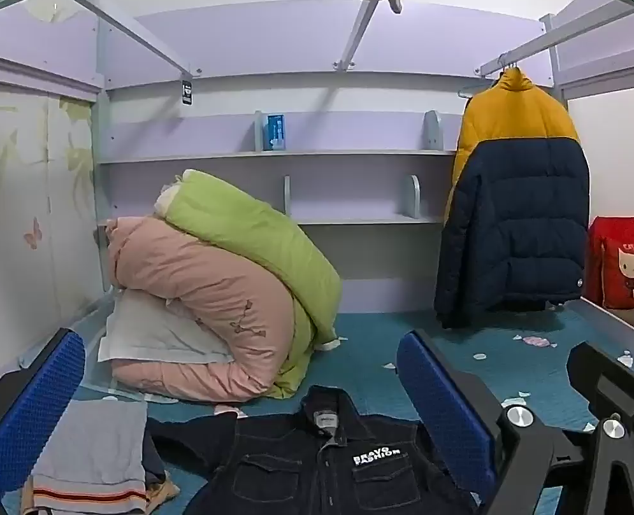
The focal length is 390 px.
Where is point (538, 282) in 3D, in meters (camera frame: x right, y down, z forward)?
(0.759, 0.101, 1.172)

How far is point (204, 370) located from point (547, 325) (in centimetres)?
120.7

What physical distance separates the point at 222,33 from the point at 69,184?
2.632 feet

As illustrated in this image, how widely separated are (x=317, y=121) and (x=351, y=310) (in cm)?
74.0

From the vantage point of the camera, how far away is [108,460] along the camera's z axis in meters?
0.525

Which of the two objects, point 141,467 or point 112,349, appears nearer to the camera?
point 141,467

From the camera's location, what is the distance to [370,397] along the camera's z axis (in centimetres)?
99.1

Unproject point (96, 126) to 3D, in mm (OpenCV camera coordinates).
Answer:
(-844, -508, 1282)

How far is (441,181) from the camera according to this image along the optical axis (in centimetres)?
139.8

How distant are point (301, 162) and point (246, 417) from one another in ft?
2.917

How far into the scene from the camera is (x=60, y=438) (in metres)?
0.527

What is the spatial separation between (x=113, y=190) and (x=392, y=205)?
108.8 cm

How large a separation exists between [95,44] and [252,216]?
972 mm

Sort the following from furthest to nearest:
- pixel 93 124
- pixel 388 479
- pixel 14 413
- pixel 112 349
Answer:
pixel 93 124 → pixel 112 349 → pixel 388 479 → pixel 14 413

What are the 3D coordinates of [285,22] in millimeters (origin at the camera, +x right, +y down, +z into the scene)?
(-83, -867, 1265)

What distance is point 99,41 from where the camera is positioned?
1202 millimetres

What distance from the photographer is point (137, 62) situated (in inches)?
49.82

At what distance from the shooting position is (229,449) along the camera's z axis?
2.435ft

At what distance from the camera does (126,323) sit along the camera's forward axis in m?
0.927

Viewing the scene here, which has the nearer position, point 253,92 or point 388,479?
point 388,479

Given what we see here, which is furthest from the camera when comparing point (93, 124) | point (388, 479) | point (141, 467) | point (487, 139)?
point (93, 124)

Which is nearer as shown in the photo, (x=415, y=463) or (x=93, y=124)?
(x=415, y=463)

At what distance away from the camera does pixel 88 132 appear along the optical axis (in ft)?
4.083
